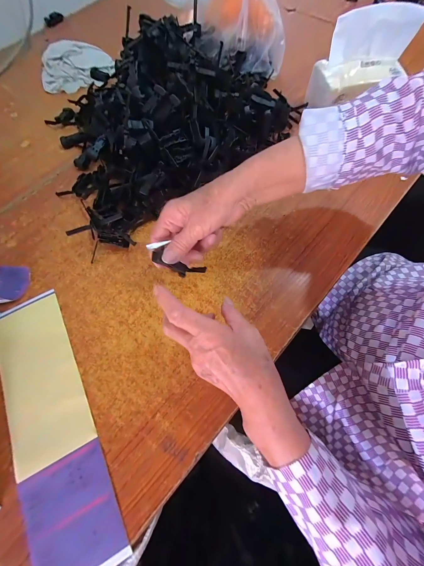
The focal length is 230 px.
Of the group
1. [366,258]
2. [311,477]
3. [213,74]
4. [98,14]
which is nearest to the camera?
[311,477]

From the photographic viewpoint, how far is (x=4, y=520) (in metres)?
0.242

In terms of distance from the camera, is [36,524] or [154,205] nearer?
[36,524]

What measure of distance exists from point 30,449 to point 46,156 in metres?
0.490

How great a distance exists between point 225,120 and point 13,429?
1.826ft

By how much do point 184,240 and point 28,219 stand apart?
0.326m

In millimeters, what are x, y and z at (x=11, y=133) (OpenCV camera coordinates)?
(-417, -310, 467)

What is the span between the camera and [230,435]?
0.326 m

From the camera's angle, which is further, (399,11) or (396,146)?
(399,11)

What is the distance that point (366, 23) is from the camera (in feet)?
1.156

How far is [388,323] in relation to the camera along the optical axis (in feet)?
0.976

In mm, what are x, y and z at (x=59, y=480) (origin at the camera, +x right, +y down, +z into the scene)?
(-172, 224, 255)

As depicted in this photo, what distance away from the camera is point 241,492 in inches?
15.61

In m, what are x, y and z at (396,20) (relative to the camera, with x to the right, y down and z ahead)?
(0.280, -0.398, 0.342)

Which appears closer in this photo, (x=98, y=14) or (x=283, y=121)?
(x=283, y=121)

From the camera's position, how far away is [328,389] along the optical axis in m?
0.334

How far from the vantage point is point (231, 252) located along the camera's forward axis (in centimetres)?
35.5

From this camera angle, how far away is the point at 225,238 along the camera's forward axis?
1.199 ft

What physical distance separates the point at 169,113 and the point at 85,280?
287mm

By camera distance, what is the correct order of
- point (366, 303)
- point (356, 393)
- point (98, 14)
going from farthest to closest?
1. point (98, 14)
2. point (366, 303)
3. point (356, 393)

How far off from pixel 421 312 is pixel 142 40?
560 mm

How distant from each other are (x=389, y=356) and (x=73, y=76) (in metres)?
0.803

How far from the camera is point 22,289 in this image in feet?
1.121
